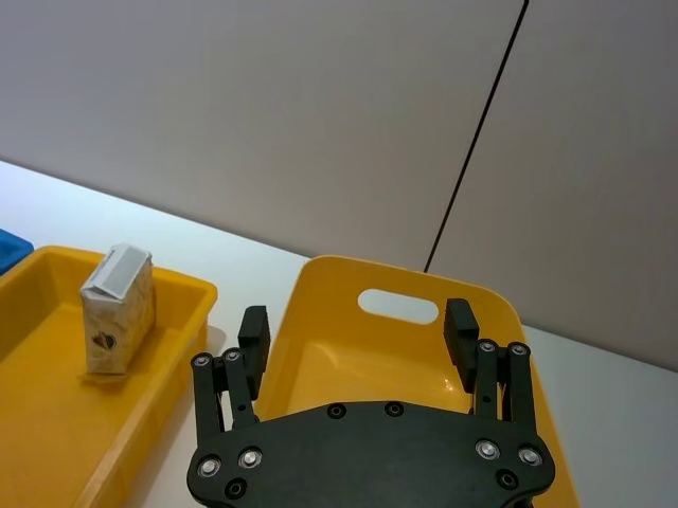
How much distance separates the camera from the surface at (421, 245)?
51.5 cm

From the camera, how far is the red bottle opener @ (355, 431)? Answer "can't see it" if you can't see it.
can't see it

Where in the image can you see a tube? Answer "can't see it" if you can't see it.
can't see it

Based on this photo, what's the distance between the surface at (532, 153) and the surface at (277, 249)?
32.9 cm

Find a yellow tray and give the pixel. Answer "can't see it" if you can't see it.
(175, 278)

